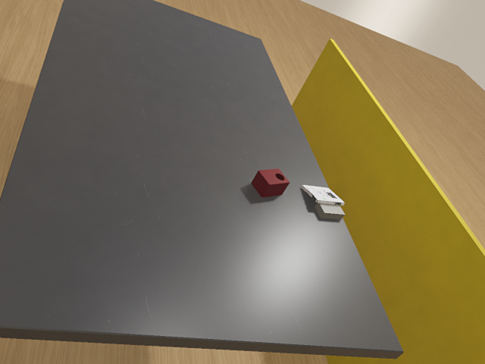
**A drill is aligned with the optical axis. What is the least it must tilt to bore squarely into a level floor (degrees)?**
About 55°.

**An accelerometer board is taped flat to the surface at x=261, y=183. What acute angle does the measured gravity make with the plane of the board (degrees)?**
About 0°.

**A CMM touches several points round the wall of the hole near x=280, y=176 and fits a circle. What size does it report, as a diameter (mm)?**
About 25 mm.

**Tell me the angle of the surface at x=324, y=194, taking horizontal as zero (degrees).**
About 15°.

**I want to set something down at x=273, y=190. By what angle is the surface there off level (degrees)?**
About 90°.

